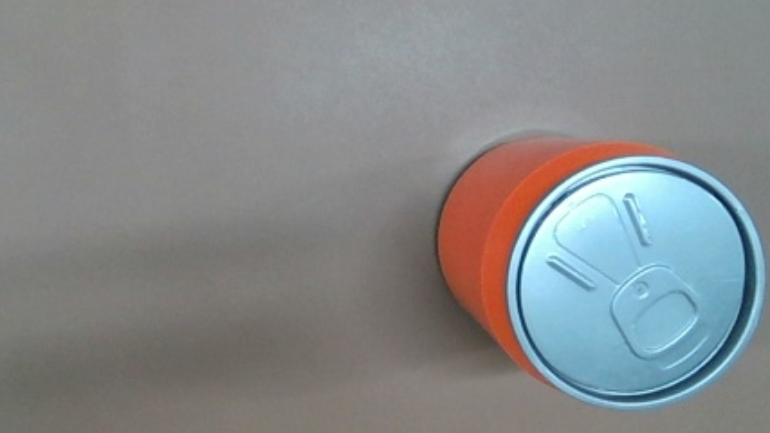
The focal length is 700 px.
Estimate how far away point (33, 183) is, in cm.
63.5
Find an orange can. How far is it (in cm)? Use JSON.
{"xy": [606, 258], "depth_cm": 43.6}
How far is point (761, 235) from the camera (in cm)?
63.5
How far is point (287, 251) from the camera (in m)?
0.64
